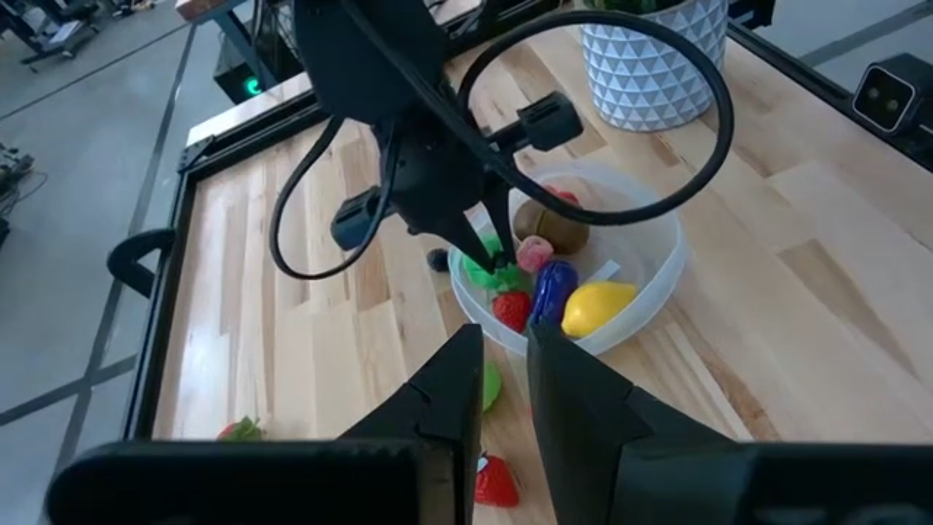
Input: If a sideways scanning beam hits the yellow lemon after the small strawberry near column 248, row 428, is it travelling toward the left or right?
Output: right
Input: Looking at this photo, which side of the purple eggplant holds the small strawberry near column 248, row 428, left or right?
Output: left
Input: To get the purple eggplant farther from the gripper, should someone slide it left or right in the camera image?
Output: right
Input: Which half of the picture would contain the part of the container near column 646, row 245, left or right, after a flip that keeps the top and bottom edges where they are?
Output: left
